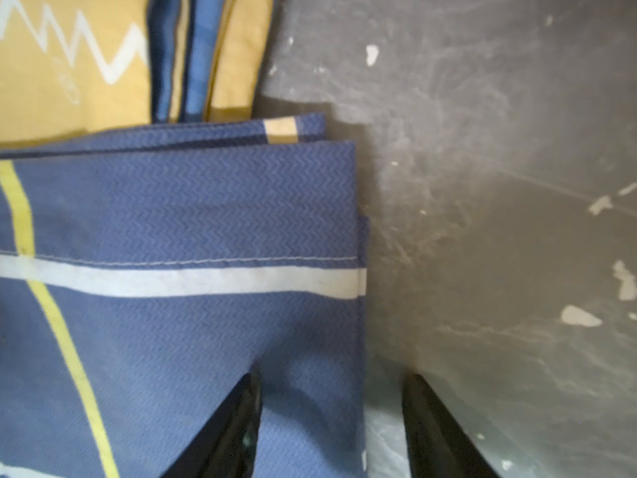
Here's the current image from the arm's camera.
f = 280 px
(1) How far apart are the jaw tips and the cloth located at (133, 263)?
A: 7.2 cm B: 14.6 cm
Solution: A
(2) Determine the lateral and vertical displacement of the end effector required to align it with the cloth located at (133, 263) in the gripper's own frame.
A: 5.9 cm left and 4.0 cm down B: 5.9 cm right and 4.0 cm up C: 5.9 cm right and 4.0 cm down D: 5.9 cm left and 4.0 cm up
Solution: D
